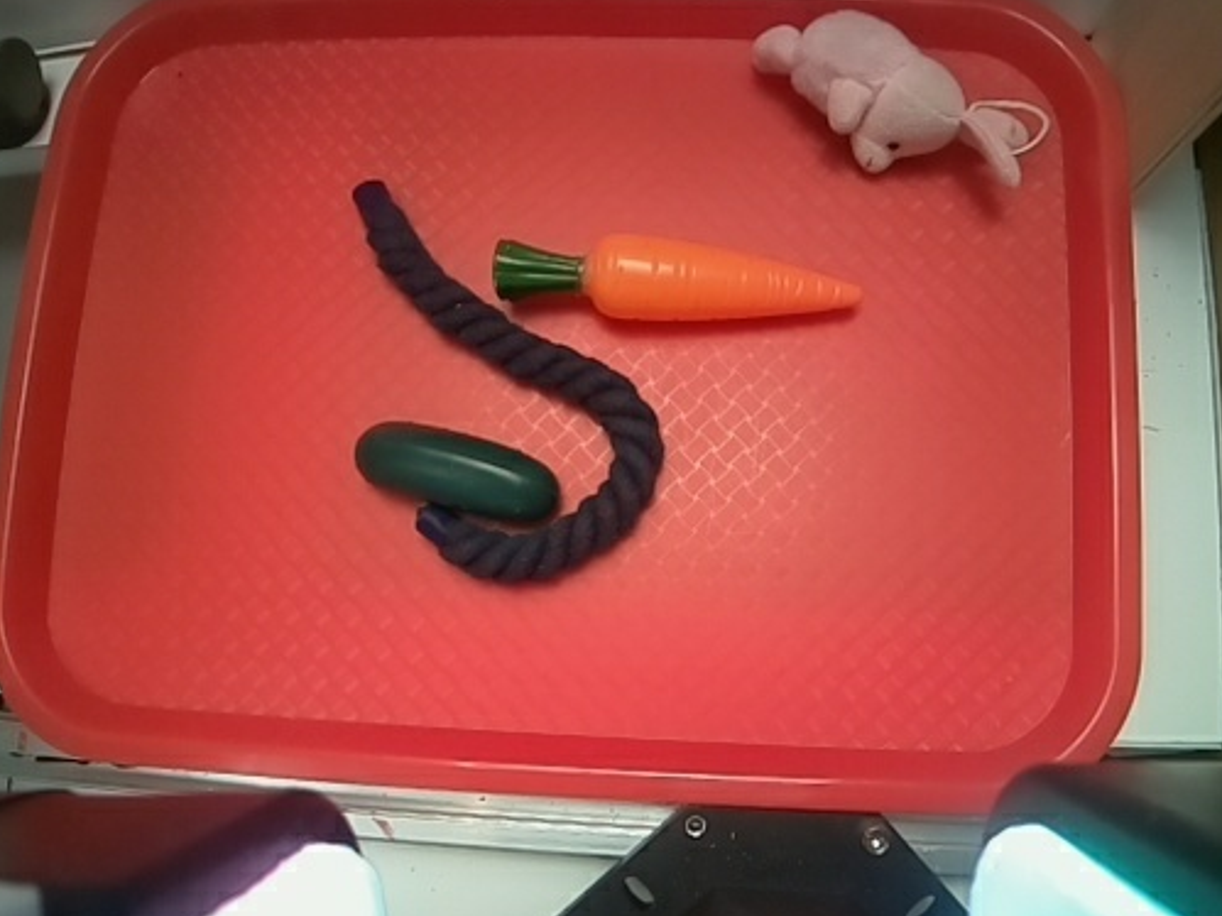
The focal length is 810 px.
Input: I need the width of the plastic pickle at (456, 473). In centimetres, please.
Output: 2.5 centimetres.
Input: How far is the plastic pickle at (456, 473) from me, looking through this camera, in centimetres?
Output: 27.5 centimetres.
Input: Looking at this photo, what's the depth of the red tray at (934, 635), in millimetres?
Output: 282 millimetres.
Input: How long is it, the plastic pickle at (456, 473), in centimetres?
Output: 7.5 centimetres.
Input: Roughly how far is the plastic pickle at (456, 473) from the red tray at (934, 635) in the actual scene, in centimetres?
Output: 17.5 centimetres.
